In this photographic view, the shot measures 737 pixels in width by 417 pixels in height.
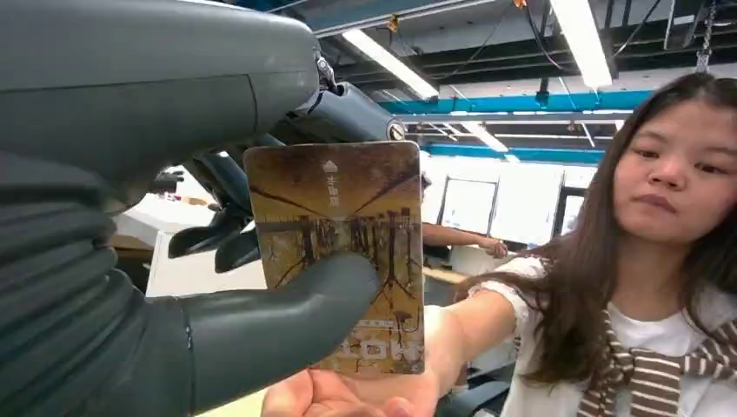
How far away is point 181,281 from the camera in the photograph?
0.558m

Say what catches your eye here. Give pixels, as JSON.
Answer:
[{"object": "brown patterned card", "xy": [339, 251]}]
